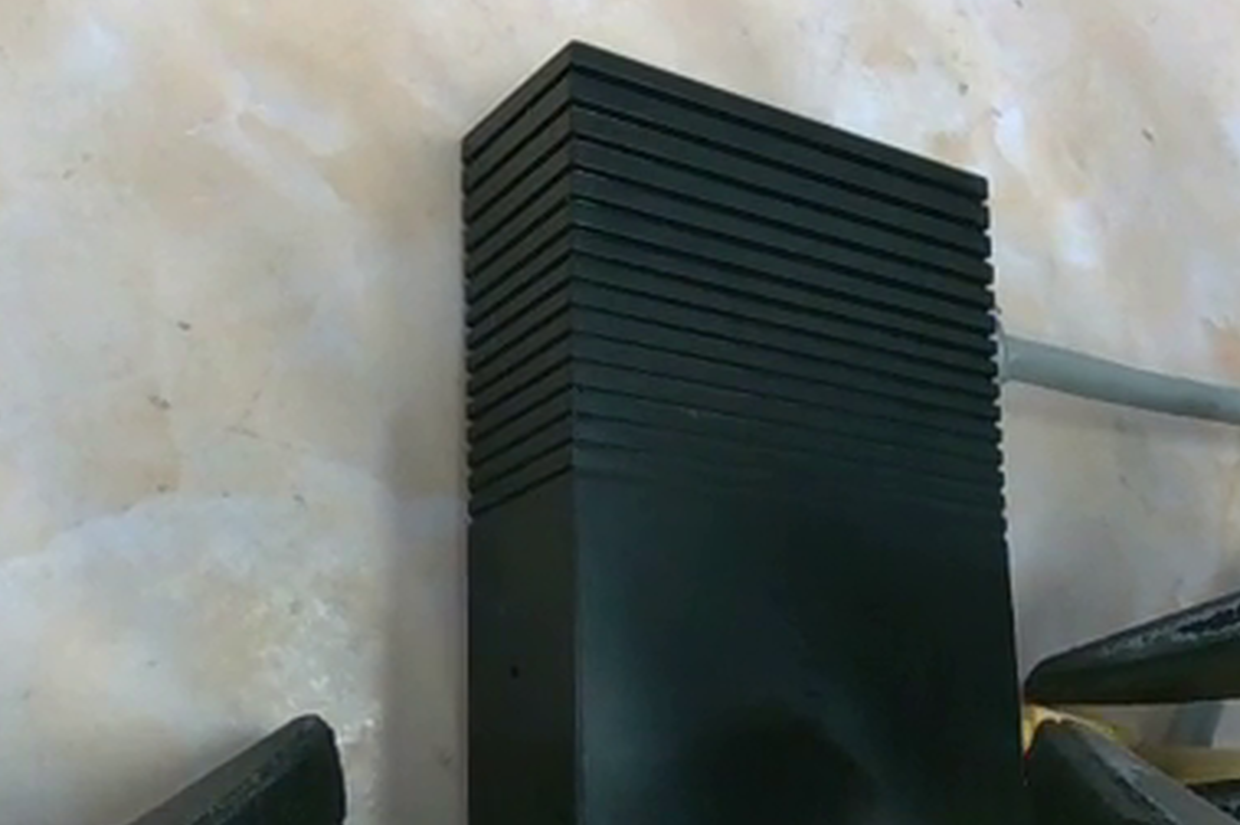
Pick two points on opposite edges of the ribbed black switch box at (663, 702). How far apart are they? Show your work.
True span ≈ 6.6 cm
Edge pixels: (472, 702), (1015, 702)
Span in the image = 1015 − 472 = 543 px
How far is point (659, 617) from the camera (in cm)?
15.0
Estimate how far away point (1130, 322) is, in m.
0.25
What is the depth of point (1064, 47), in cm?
25.4
